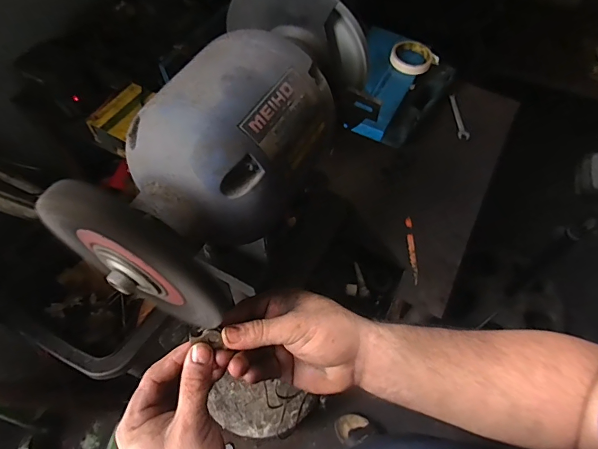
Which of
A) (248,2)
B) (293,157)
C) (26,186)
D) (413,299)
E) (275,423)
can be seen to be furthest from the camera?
(275,423)

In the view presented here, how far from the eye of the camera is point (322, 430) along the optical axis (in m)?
1.312

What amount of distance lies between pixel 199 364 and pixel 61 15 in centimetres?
100.6

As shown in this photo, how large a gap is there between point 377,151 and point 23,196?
2.997ft

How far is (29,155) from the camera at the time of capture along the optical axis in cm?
104.0

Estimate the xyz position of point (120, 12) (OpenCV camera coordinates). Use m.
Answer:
(-0.446, -0.528, 0.993)

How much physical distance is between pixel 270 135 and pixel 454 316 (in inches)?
57.85

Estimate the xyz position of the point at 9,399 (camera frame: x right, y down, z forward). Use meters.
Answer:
(-0.831, 0.501, 1.143)

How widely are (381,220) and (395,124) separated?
0.227 metres

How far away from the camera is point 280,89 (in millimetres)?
305

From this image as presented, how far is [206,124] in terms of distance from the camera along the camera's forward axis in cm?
27.2

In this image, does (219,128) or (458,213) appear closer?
(219,128)

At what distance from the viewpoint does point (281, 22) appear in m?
0.386

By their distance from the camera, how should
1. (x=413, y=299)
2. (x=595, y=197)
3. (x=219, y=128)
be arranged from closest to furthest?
(x=219, y=128), (x=413, y=299), (x=595, y=197)

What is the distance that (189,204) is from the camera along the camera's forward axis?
11.33 inches

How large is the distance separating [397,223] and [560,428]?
0.506 metres

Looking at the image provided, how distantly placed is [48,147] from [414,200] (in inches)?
37.94

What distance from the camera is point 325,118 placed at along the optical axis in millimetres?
344

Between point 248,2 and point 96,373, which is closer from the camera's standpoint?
point 248,2

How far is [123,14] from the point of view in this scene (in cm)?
99.5

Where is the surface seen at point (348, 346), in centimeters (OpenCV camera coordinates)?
(4.0, 9.8, 31.9)

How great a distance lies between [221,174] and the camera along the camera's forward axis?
275 millimetres

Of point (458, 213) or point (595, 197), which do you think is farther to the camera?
point (595, 197)
